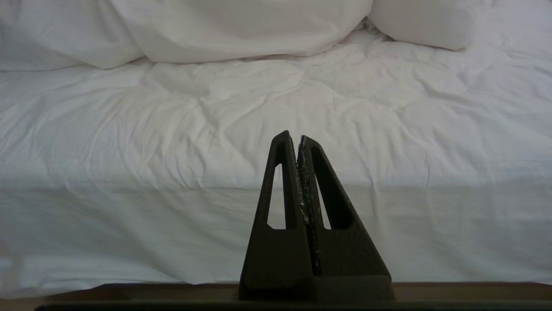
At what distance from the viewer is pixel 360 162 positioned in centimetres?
37.7

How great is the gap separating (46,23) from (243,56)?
35.9 centimetres

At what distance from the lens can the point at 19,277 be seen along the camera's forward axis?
1.622 ft

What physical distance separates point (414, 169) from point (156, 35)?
484 millimetres

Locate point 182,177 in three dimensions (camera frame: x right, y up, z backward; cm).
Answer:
(-12.5, -2.8, -37.8)

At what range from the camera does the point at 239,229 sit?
1.382 ft

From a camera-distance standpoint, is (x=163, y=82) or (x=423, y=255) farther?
(x=163, y=82)

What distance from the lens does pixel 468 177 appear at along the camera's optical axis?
367 mm

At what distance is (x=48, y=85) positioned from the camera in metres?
0.491

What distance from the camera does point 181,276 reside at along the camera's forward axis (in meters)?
0.477

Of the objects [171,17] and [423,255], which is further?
[171,17]

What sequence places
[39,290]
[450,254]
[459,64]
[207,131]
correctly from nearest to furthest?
1. [207,131]
2. [450,254]
3. [39,290]
4. [459,64]

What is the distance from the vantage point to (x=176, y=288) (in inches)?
20.38

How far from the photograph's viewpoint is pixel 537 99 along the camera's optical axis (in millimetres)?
446

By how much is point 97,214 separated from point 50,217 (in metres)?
0.083

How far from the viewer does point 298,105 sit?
43.4 centimetres

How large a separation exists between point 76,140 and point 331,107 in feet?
1.226

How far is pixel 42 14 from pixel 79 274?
475 mm

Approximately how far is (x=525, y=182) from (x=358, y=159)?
0.220 metres

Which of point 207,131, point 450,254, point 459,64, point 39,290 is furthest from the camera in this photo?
point 459,64

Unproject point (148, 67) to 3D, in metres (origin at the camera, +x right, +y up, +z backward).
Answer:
(-0.246, 0.175, -0.544)

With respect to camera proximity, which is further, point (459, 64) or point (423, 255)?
point (459, 64)

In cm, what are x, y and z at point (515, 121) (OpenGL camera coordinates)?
(34.3, 5.2, -39.6)
